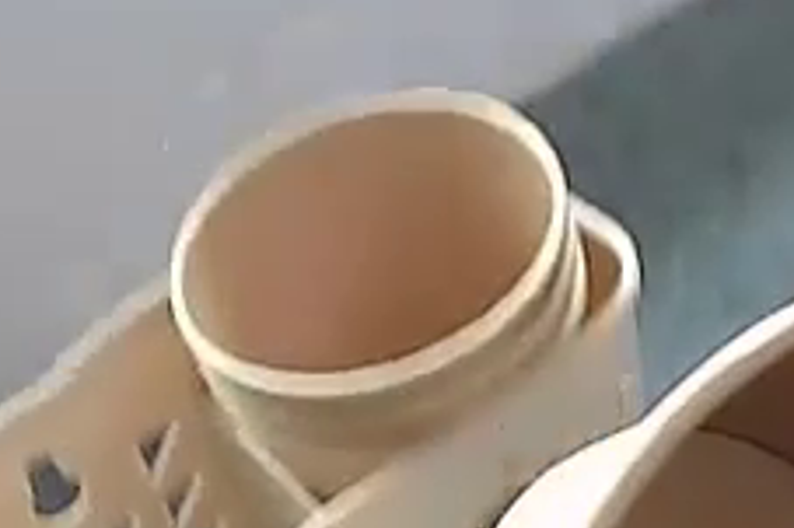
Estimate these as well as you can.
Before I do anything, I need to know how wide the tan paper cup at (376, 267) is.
7.5 centimetres.
